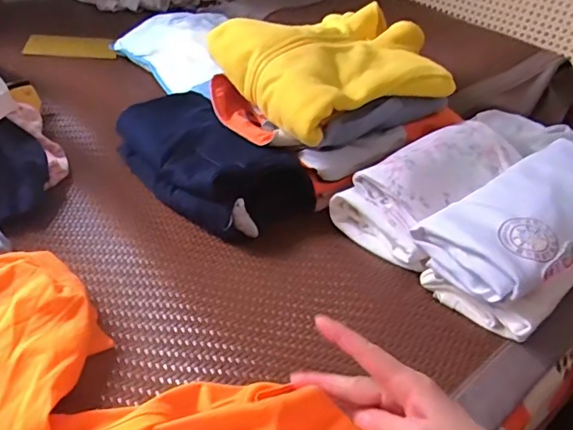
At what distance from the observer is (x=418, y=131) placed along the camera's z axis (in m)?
0.708

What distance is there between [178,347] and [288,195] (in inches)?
10.20

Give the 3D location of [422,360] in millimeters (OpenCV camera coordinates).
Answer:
(128, 138, 486)

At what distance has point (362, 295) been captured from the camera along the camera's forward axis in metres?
0.553

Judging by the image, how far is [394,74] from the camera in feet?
2.121

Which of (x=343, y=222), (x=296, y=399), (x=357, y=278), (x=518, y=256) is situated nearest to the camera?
(x=296, y=399)

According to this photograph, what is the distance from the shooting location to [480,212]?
21.49 inches

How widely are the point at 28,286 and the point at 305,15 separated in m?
0.783

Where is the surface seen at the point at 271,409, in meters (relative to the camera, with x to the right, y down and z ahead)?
(-0.011, 0.147, 0.375)

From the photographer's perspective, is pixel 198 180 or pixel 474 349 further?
pixel 198 180

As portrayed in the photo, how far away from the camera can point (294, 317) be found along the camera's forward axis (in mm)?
514

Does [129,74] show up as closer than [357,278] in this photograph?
No

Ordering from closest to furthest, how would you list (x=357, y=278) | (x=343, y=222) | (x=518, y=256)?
(x=518, y=256), (x=357, y=278), (x=343, y=222)

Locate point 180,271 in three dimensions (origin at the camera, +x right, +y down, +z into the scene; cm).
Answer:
(-11.6, 6.1, 54.2)

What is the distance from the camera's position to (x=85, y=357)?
0.415 metres

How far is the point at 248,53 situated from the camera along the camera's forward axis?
0.682 m

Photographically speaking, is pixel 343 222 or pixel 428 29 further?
pixel 428 29

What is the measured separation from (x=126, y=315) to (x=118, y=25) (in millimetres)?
878

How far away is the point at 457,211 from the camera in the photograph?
0.551 metres

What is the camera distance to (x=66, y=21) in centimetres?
115.7

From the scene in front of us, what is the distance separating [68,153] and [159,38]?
1.085 ft

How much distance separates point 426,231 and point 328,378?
0.705ft

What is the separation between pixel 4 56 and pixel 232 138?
0.615m
